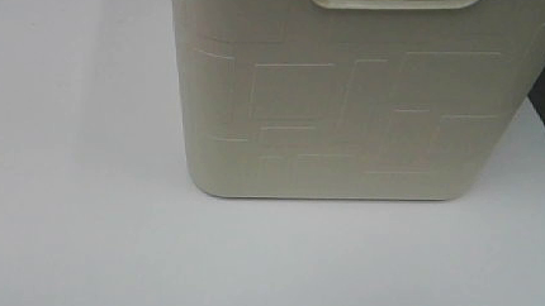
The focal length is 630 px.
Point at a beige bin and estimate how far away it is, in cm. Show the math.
Location: (365, 86)
Endpoints: (179, 80), (535, 80)
Span in pixels = 535 - 179 = 356 px
True span: about 20.8 cm
Distance from the camera = focal length * true span / span in pixels = 630 * 20.8 / 356 = 36.8 cm
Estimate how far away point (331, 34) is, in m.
0.345
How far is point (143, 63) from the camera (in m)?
0.581
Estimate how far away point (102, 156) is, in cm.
50.5
